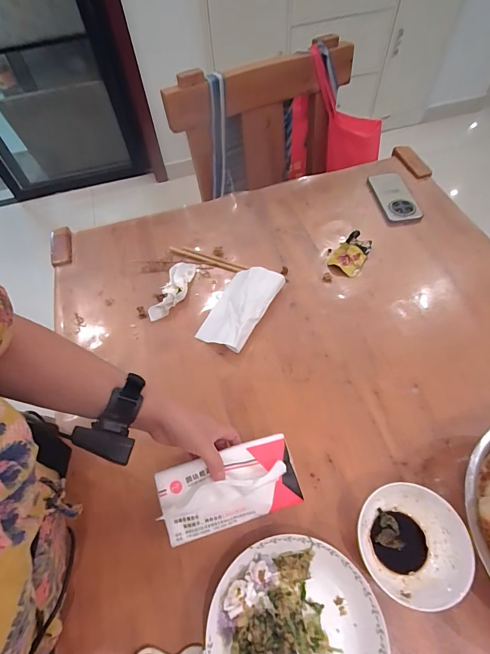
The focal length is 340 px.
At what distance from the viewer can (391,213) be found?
2.502 ft

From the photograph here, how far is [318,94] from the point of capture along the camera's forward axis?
0.93 m

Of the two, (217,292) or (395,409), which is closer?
(395,409)

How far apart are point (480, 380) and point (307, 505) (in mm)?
347

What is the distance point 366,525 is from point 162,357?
40.0 centimetres

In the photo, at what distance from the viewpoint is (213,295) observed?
67.6cm

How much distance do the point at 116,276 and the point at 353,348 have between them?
0.49 metres

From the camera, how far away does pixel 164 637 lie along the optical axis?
39.2cm

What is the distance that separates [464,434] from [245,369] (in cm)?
34.6

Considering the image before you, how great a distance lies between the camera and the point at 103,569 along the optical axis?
44.1 cm

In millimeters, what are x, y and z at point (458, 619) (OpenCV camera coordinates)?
(256, 351, 394)

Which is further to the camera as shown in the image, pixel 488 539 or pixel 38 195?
pixel 38 195

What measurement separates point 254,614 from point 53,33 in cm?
192.5

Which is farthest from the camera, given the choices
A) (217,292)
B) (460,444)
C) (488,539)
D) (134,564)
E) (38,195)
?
(38,195)

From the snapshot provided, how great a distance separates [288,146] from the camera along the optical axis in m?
1.03

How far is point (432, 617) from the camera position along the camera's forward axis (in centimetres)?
39.7

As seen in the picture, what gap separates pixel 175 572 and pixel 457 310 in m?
0.63

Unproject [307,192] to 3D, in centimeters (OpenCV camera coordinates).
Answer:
(14.2, -30.7, 79.7)

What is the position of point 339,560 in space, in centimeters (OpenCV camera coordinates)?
(11.5, 28.4, 40.2)

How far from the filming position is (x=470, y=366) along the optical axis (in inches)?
22.29

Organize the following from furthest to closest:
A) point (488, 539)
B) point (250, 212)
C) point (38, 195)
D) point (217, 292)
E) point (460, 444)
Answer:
point (38, 195)
point (250, 212)
point (217, 292)
point (460, 444)
point (488, 539)

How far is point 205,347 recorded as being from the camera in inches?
23.94
